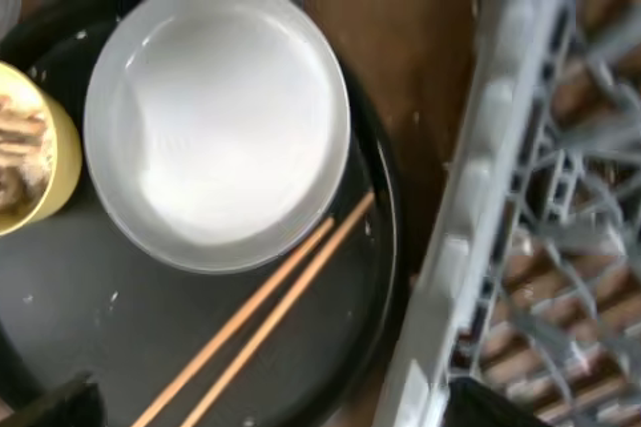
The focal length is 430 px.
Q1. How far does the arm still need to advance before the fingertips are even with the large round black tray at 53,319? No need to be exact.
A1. 21 cm.

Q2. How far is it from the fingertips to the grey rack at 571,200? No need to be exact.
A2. 25 cm.

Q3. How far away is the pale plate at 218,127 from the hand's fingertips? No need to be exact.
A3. 24 cm.

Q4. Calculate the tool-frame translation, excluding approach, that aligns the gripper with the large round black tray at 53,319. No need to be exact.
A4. Left by 18 cm, then down by 13 cm.

